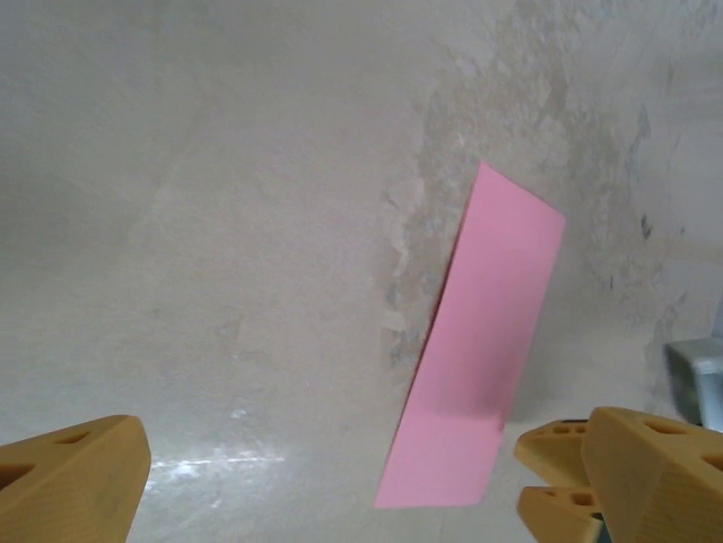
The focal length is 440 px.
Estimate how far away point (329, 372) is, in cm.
20.1
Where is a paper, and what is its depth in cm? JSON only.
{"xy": [486, 328], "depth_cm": 27.1}
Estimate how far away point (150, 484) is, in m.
0.158
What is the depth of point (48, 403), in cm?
13.4
